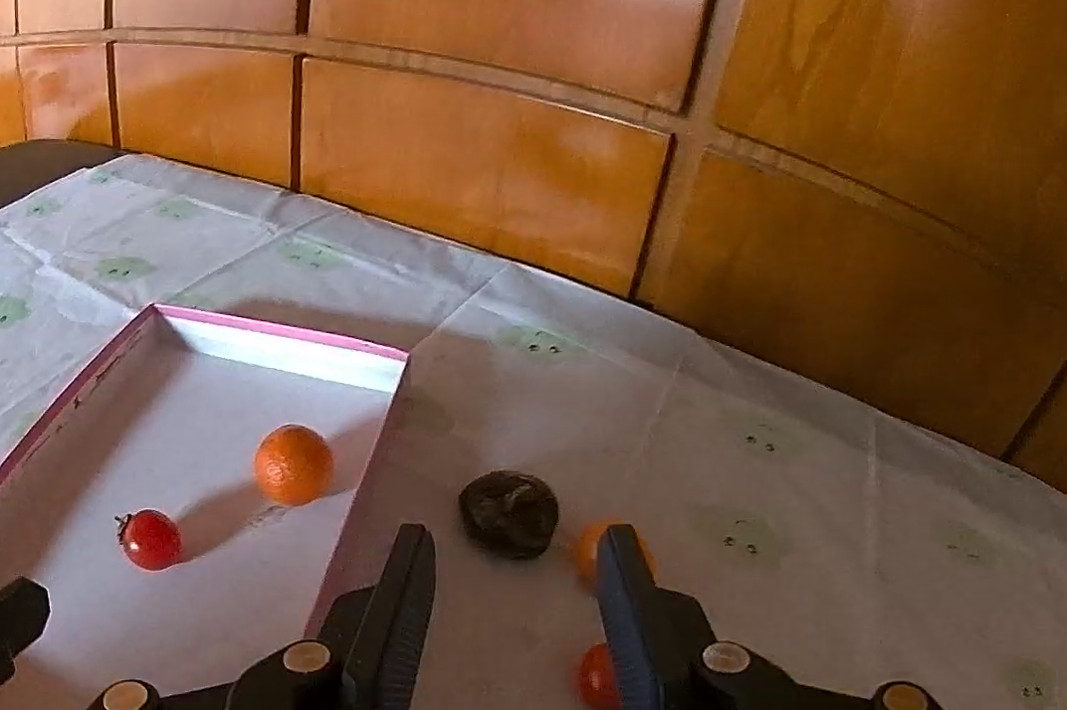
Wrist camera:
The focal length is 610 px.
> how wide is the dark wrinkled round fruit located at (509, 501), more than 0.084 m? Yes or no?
No
